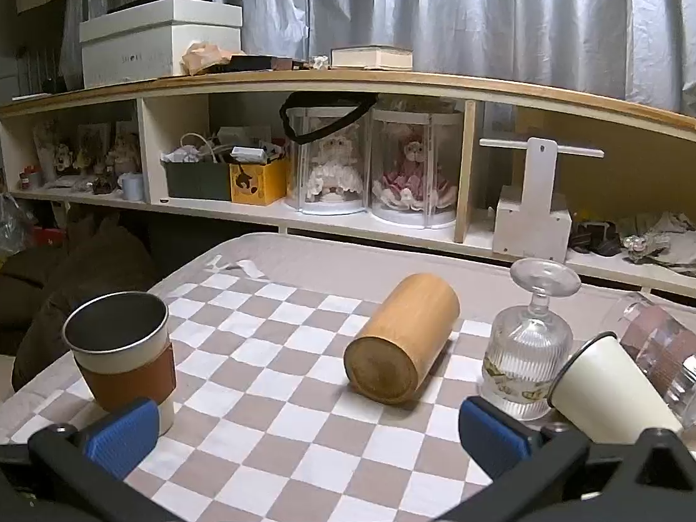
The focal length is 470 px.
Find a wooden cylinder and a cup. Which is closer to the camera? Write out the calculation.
Wooden cylinder: pixel (390, 357), depth ~ 36.2 cm
Cup: pixel (130, 352), depth ~ 29.3 cm
Comparison: 29.3 < 36.2
Closer: cup
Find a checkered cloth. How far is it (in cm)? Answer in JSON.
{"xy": [269, 439], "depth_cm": 34.8}
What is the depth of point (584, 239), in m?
0.716
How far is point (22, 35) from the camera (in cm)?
182.4
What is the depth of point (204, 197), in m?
1.016
